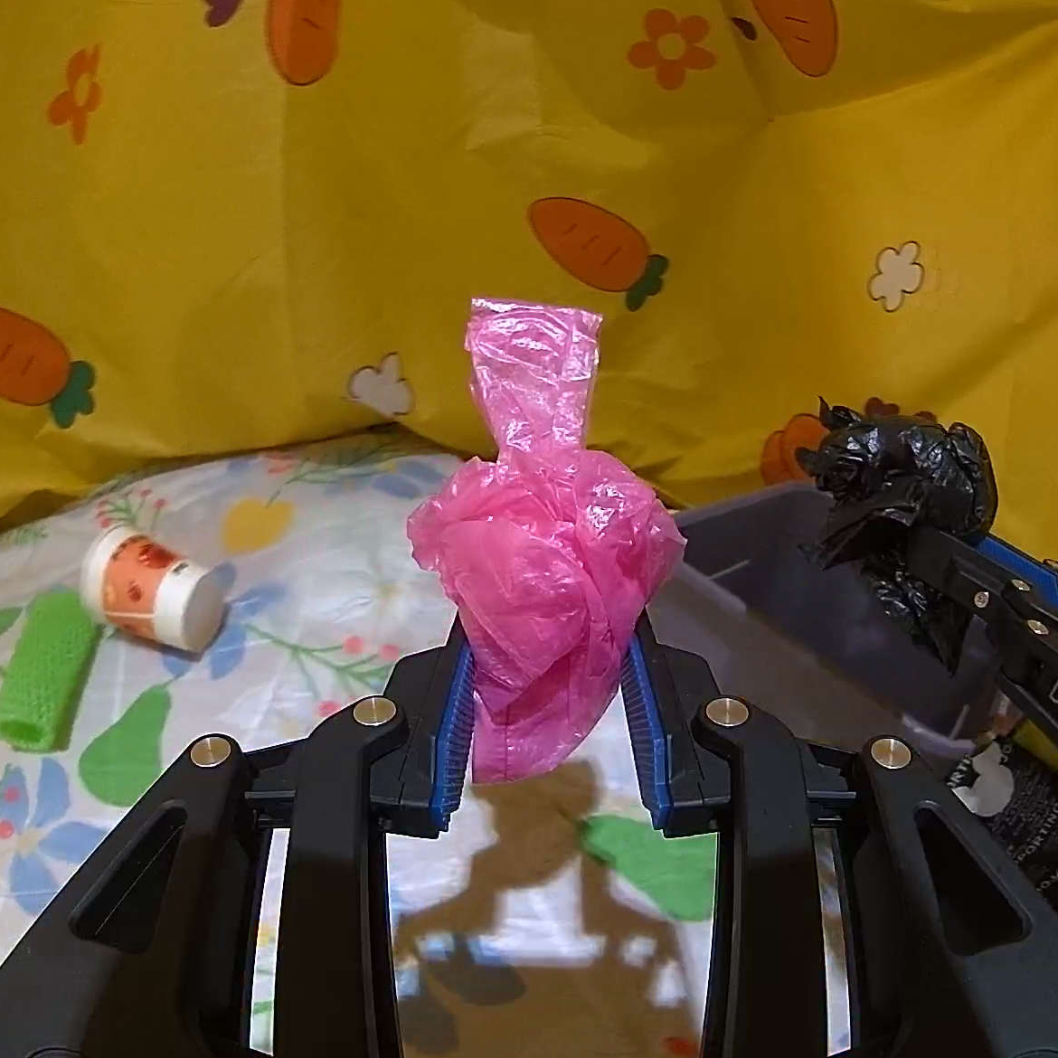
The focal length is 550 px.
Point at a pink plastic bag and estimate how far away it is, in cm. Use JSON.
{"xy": [550, 546], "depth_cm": 9.4}
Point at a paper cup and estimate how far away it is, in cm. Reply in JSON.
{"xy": [138, 587], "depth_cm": 25.1}
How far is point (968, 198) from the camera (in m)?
0.332
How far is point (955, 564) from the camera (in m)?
0.138
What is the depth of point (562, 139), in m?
0.439
